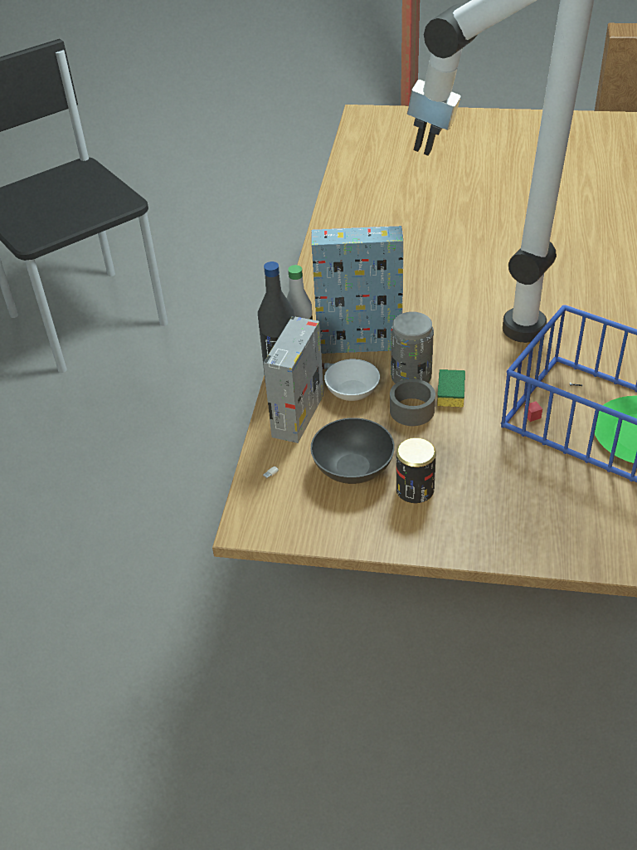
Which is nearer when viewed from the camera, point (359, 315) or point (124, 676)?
point (359, 315)

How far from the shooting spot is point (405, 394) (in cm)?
207.6

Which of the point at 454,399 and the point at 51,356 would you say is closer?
the point at 454,399

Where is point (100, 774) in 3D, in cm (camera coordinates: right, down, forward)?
(-47.9, 76.9, 215.1)

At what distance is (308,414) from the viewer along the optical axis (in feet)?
6.652

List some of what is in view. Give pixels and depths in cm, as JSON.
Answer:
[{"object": "jar", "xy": [411, 347], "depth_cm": 202.3}, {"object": "cube", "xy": [534, 412], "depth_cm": 200.3}]

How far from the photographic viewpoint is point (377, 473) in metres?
1.868

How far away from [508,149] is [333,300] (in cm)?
104.6

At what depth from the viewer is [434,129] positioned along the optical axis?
202.8 centimetres

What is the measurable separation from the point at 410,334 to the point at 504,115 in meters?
1.306

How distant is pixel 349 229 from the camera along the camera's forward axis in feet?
6.713

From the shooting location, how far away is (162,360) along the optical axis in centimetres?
318.0

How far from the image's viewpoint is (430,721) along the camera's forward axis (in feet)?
7.237

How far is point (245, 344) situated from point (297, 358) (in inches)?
53.43

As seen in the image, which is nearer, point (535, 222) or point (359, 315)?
point (535, 222)

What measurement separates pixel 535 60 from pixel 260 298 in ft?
7.275

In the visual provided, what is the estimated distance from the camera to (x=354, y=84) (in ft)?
15.069

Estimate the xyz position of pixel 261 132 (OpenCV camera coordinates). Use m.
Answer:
(-0.249, -1.282, 4.289)
